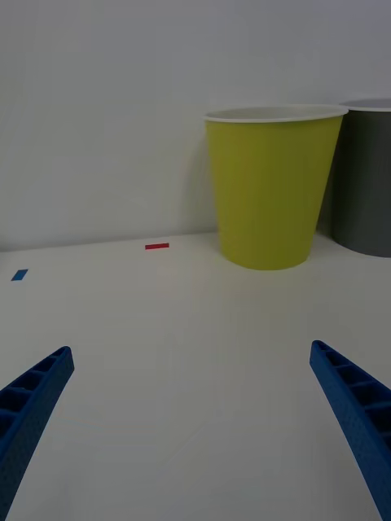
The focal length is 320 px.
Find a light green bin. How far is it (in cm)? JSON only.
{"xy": [273, 194], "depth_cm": 43.8}
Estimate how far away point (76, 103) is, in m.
0.53
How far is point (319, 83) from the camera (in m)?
0.55
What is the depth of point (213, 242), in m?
0.62
